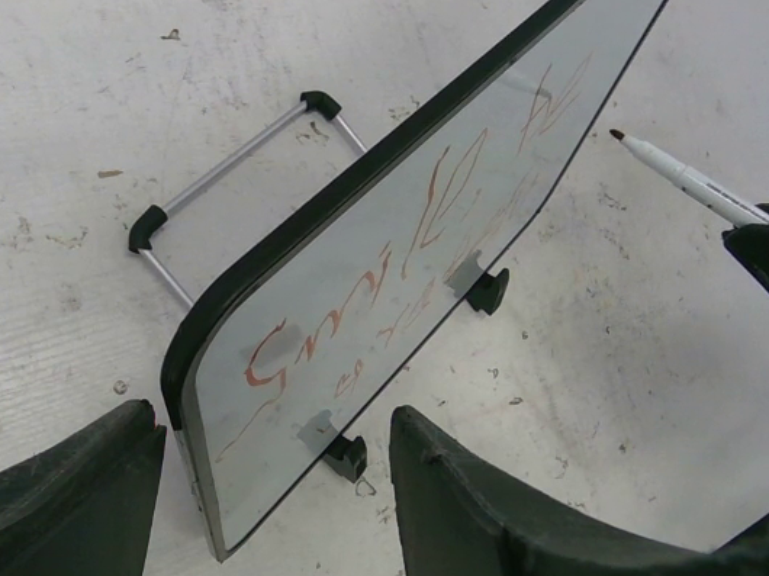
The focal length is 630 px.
If you push the marker seen at x=742, y=214 sideways from its right side, as seen from the camera, does it move away from the gripper or toward the gripper?
Toward the gripper

To close the horizontal gap between the marker seen at x=742, y=214 and the gripper by moving only the gripper, should it be shifted right or left?
Right

